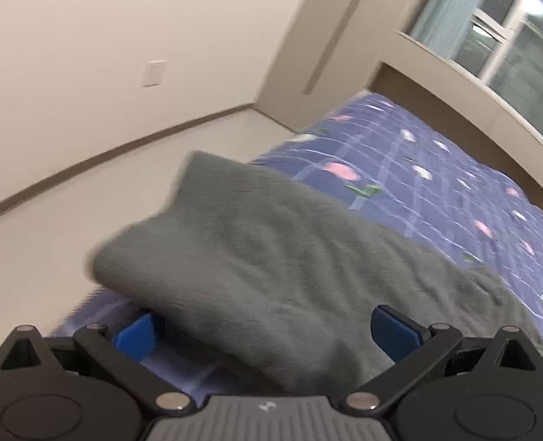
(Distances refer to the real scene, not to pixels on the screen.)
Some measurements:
direct distance the spot at pixel <220, 104>–the spot at pixel <488, 230>: 1377mm
nearer item, the spot at pixel <373, 189> vs the spot at pixel <220, 104>: the spot at pixel <373, 189>
point-to-point distance the spot at pixel <28, 22>–the spot at pixel <449, 354>: 878mm
the spot at pixel <449, 354> observed depth: 76mm
3D distance between the spot at pixel <329, 101> and the spot at pixel <104, 155>: 1227mm
depth of the spot at pixel <104, 155>: 1027mm
the spot at pixel <28, 22> camera depth: 474mm
